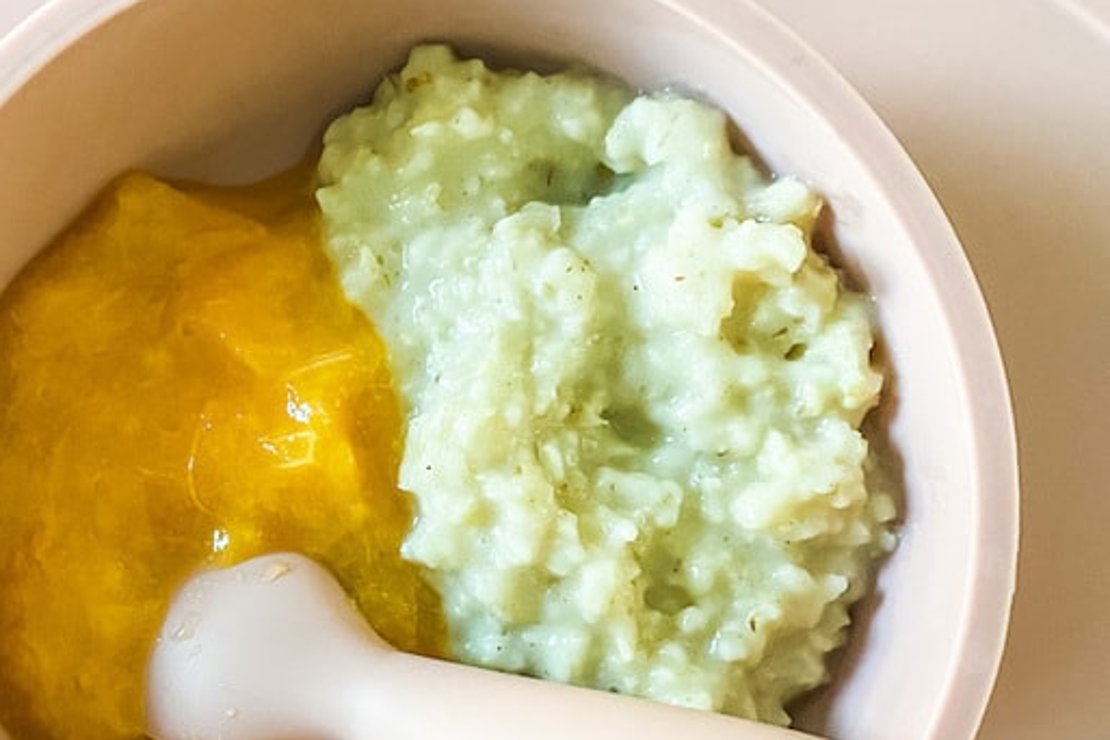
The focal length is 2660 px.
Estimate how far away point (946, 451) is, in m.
0.250
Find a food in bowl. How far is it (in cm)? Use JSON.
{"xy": [423, 455], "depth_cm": 25.9}
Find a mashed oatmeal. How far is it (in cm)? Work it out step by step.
Pixel: (611, 384)
Opposite edges: (429, 46), (786, 715)
Span in the image = √((786 - 429)² + (715 - 46)²) = 758 px
Real span ≈ 7.4 cm
Distance from the camera = focal length · real span / span in the image = 2660 · 7.4 / 758 = 26.0 cm
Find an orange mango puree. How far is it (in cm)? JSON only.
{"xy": [169, 483], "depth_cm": 26.9}
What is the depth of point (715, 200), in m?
0.257
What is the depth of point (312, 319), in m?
0.273
